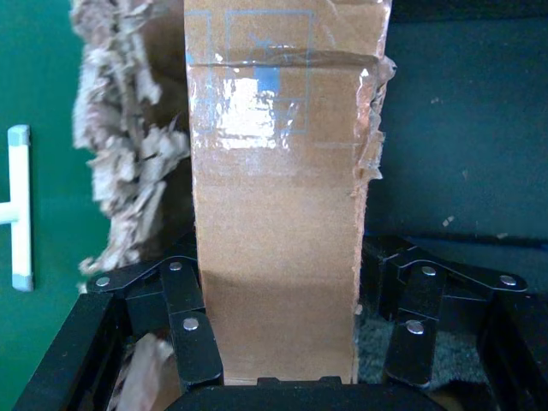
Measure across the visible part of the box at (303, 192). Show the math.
Physical size ≈ 5.3 cm
Edge pixels: (193, 192), (366, 192)
Size in pixels = 366 - 193 = 173 px
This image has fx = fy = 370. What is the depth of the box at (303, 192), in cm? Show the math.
Depth = focal length · physical size / size in pixels = 370 · 5.3 / 173 = 11.3 cm
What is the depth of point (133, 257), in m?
0.134
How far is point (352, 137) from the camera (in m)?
0.108
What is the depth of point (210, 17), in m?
0.102
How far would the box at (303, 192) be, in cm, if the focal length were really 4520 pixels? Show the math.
Depth = focal length · physical size / size in pixels = 4520 · 5.3 / 173 = 138.5 cm
